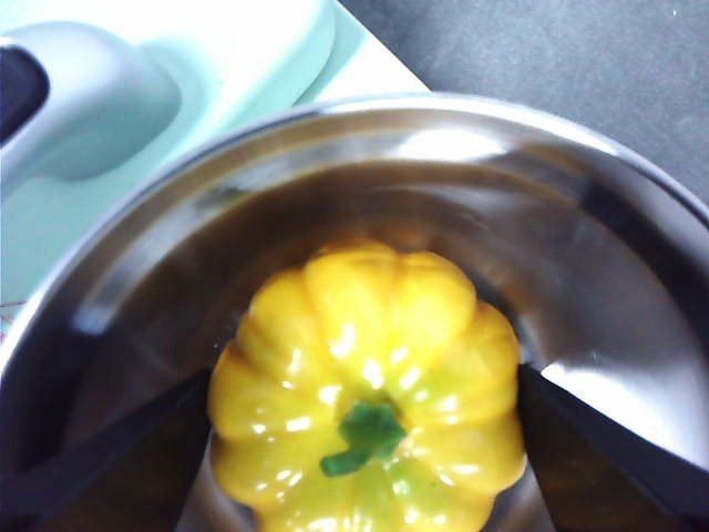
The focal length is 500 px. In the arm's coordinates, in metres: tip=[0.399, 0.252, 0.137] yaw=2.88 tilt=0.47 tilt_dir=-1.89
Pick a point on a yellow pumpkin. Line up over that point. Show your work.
Yellow pumpkin: pixel (365, 344)
Going straight down, the gripper lands at: (367, 384)
Error right in the picture ≈ -0.001 m
Error up in the picture ≈ 0.011 m
Picture right, in the arm's axes = (cos(yaw), sin(yaw)) = (cos(2.88), sin(2.88)) = (-0.966, 0.259)
Picture up, in the arm's axes = (-sin(yaw), cos(yaw)) = (-0.259, -0.966)
Move = error right × picture right + error up × picture up = -0.001 × (-0.966, 0.259) + 0.011 × (-0.259, -0.966) = (-0.002, -0.011) m
New position = tip + move = (0.399, 0.252) + (-0.002, -0.011) = (0.397, 0.241) m
Distance to move = √((-0.002)² + (-0.011)²) = 0.011 m
Already lined up (within 0.02 m)? 0.011 < 0.02, so yes
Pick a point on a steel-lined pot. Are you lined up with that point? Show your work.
Steel-lined pot: pixel (332, 166)
Going straight down, the gripper lands at: (367, 384)
Error right in the picture ≈ -0.008 m
Error up in the picture ≈ 0.046 m
Picture right, in the arm's axes = (cos(yaw), sin(yaw)) = (cos(2.88), sin(2.88)) = (-0.966, 0.259)
Picture up, in the arm's axes = (-sin(yaw), cos(yaw)) = (-0.259, -0.966)
Move = error right × picture right + error up × picture up = -0.008 × (-0.966, 0.259) + 0.046 × (-0.259, -0.966) = (-0.004, -0.047) m
New position = tip + move = (0.399, 0.252) + (-0.004, -0.047) = (0.395, 0.205) m
Distance to move = √((-0.004)² + (-0.047)²) = 0.047 m
Lined up (within 0.02 m)? 0.047 ≥ 0.02, so no
